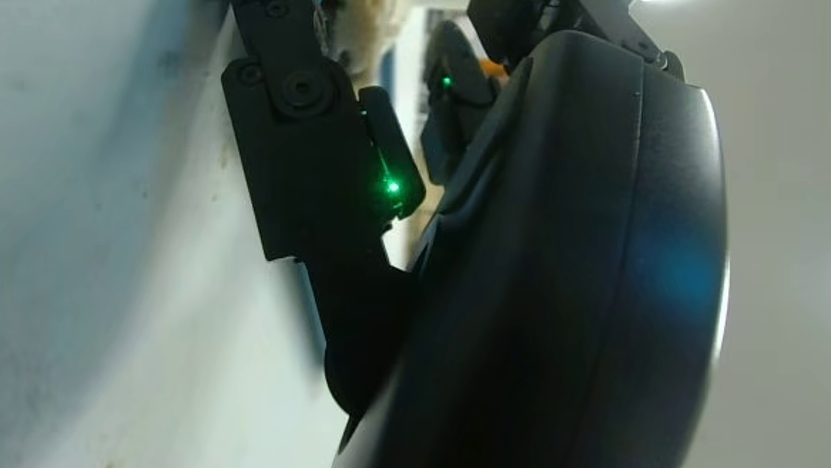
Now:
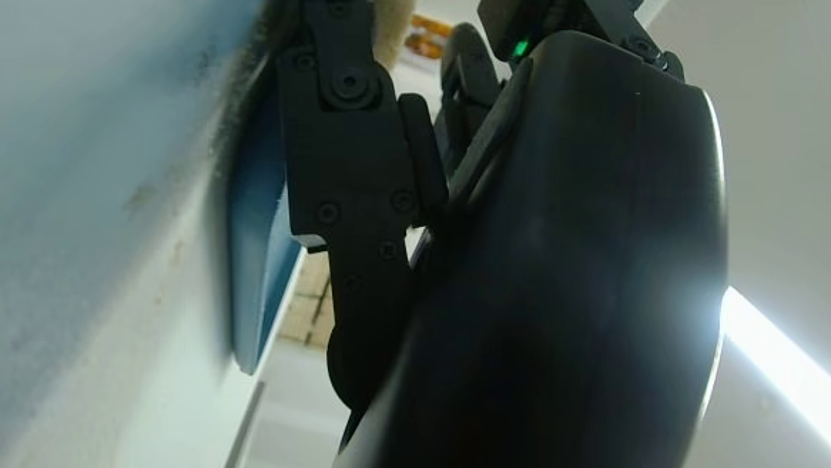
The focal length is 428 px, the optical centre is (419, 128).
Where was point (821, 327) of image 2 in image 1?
out of view
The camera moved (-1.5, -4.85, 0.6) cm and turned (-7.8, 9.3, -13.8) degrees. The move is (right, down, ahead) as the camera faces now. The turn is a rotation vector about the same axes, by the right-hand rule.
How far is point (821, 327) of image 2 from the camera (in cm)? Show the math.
Match in image 1: out of view, so can't triangulate
Estimated depth: about 212.5 cm
